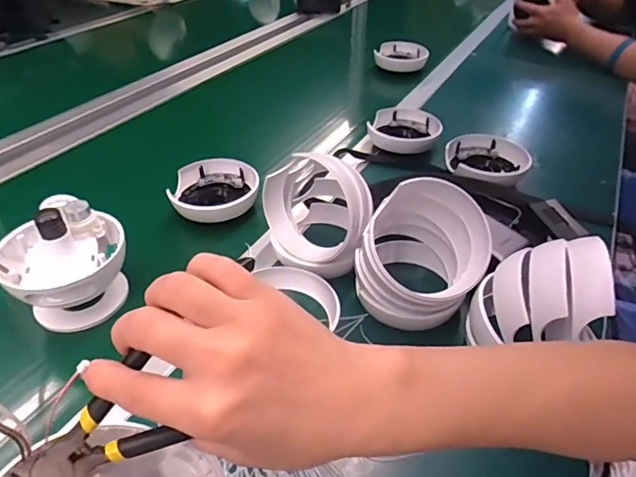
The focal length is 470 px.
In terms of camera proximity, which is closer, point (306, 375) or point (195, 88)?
point (306, 375)

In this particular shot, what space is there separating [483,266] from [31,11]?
136.7 centimetres

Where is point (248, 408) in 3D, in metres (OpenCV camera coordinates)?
(-0.027, 0.066, 0.183)

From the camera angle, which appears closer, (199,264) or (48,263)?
(199,264)

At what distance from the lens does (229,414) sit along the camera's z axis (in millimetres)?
180

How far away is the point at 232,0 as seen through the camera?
191.6cm

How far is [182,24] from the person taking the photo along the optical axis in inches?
60.03

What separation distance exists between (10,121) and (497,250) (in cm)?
149.6

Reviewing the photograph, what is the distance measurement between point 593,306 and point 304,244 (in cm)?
29.1

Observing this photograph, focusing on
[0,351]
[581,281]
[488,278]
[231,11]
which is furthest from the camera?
[231,11]

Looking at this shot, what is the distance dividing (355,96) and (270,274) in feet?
4.604

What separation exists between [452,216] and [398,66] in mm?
636

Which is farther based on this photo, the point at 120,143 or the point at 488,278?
the point at 120,143

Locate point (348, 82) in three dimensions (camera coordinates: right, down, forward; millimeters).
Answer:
(116, -590, 1786)

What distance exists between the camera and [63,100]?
5.018 feet

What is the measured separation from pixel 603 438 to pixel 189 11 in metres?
2.165

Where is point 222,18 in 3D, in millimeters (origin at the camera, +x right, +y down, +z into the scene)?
(-398, -919, 1974)

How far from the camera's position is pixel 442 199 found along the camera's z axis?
1.594 ft

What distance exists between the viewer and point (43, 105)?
58.75 inches

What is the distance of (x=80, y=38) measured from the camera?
178.8 cm

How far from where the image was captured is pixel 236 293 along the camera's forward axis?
20.5 centimetres

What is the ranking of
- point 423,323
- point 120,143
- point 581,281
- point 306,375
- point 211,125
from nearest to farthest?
point 306,375 < point 581,281 < point 423,323 < point 120,143 < point 211,125

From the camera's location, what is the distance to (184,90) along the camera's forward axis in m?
0.977
